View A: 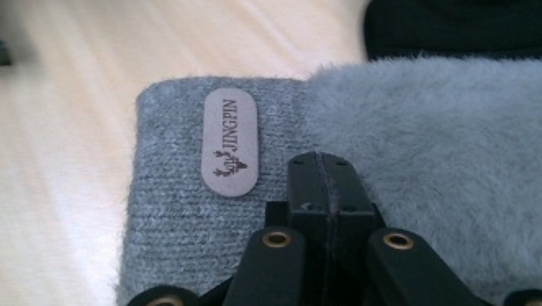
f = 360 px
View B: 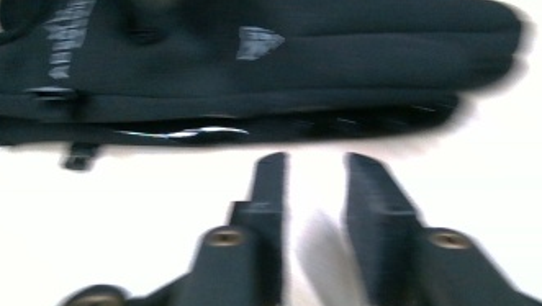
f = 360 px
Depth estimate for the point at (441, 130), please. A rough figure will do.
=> 14 centimeters
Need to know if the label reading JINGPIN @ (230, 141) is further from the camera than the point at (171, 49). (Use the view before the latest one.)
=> No
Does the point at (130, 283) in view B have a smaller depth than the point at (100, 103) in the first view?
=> Yes
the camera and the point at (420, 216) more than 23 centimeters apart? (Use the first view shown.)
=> No
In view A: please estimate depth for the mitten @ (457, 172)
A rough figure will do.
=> 11 centimeters
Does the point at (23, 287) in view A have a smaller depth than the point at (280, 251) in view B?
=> No
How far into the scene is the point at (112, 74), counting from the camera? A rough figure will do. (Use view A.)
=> 17 centimeters
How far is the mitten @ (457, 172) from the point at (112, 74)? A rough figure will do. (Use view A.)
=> 16 centimeters
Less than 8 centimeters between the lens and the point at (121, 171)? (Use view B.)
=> No
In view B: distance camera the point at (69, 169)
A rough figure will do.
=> 15 centimeters
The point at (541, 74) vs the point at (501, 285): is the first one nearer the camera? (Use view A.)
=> No
